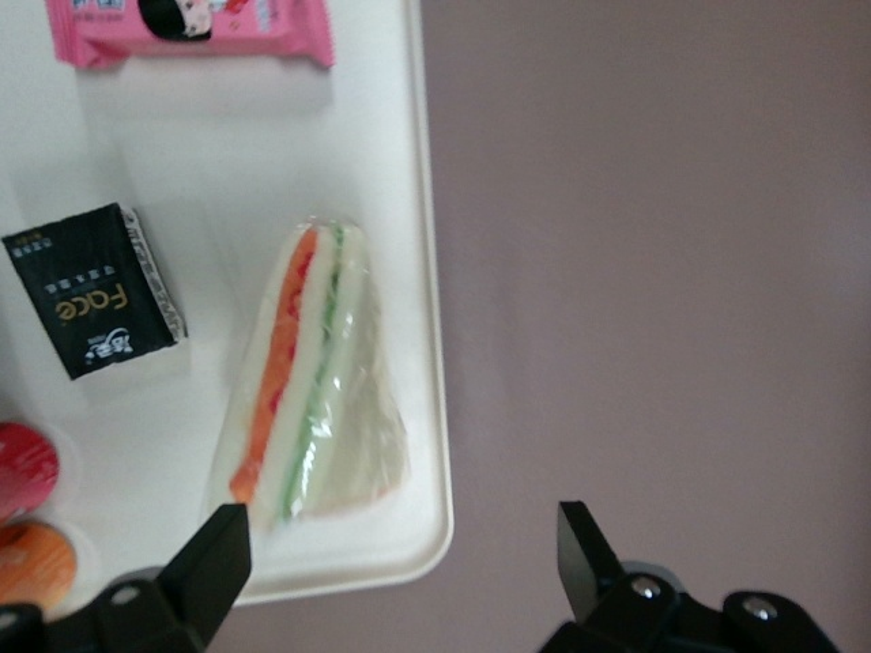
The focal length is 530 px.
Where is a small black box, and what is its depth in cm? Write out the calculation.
Position in the image: (91, 287)
Edge pixels: (64, 219), (127, 359)
Size in the image = √((127 − 64)² + (359 − 219)²) = 154 px
Physical size ≈ 7.0 cm
Distance = focal length × physical size ÷ size in the image = 530 × 7.0 ÷ 154 = 24.1 cm
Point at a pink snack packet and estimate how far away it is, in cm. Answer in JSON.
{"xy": [191, 26], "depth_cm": 22.7}
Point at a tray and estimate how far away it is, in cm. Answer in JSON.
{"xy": [423, 245], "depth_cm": 29.0}
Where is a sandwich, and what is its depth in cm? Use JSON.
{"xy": [310, 381], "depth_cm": 21.8}
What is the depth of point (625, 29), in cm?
29.0
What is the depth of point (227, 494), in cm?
21.7
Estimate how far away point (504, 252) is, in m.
0.297
